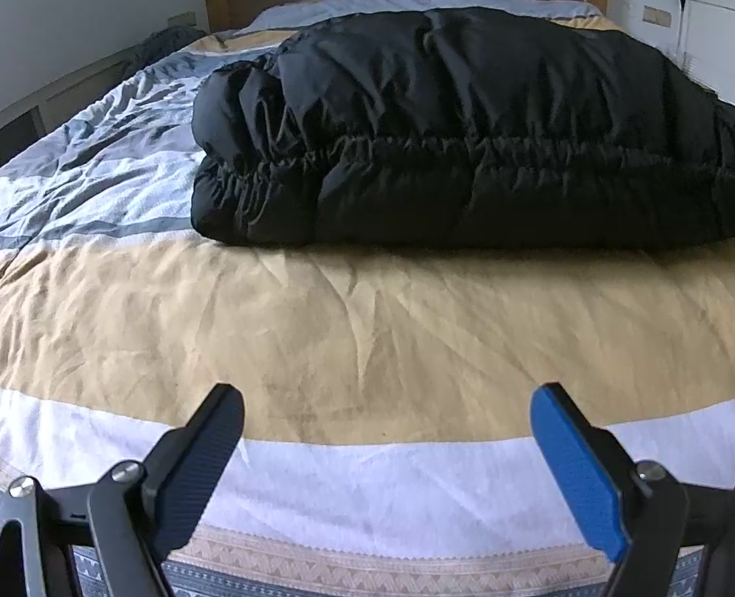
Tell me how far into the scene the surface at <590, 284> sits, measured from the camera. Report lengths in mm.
Roughly 244 millimetres from the viewpoint.

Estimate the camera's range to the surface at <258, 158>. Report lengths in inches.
Roughly 10.3 inches from the viewpoint.

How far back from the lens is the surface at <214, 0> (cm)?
Somewhere near 147.3 centimetres.

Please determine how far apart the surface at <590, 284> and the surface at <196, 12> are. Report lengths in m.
They're about 2.152 metres apart.

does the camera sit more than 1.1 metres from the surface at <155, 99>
no

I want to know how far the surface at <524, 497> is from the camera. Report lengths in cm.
Its depth is about 15.4 centimetres.

